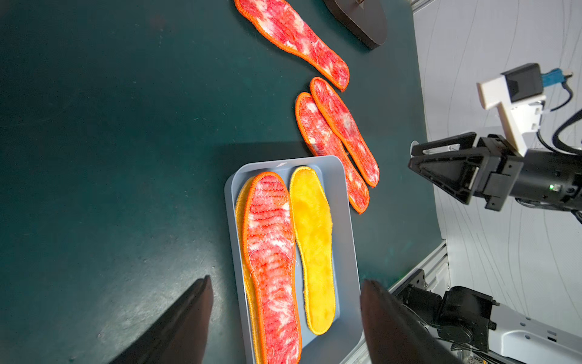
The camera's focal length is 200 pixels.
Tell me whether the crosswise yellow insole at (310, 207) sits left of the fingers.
No.
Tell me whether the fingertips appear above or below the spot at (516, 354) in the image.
In the image, the fingertips are above the spot at (516, 354).
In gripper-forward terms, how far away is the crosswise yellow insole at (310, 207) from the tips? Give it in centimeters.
18.9 centimeters along the approach axis.
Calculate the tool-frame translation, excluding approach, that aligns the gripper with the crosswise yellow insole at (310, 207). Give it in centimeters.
Move 3.3 centimeters to the right and 8.8 centimeters down.
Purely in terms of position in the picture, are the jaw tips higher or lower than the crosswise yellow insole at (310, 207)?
In the picture, the jaw tips appear lower than the crosswise yellow insole at (310, 207).
